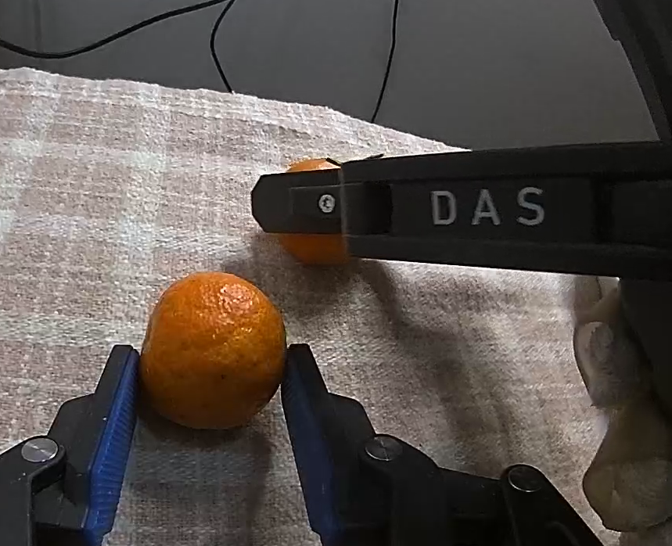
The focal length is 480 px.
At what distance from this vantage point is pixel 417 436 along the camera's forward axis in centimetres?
14.8

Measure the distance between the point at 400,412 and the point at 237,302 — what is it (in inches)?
2.84

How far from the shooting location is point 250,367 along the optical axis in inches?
4.15

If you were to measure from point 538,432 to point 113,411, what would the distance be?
0.504 feet

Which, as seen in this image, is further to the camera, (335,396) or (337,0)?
(337,0)

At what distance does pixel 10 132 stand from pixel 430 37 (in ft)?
1.53

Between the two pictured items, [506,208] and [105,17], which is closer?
[506,208]

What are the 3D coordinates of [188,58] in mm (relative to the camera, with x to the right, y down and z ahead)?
(-144, -222, 445)

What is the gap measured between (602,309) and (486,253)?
6.3cm

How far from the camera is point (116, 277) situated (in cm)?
13.5

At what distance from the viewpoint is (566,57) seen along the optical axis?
54.6cm

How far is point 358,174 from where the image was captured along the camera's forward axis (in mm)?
89

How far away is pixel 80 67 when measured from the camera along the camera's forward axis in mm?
416

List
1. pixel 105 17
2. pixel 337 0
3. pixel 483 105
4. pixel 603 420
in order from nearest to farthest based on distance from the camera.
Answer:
pixel 603 420 < pixel 105 17 < pixel 337 0 < pixel 483 105

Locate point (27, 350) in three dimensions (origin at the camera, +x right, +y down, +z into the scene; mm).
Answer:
(-82, 23, 110)

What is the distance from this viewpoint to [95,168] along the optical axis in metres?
0.16

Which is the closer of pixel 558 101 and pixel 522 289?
pixel 522 289

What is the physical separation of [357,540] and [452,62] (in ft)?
1.82

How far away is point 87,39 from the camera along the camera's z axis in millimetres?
394

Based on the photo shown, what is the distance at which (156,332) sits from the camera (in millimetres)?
104

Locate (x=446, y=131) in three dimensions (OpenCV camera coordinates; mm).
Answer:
(152, -181, 609)

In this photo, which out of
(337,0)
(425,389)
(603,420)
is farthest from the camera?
(337,0)

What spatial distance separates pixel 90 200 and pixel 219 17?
1.154ft
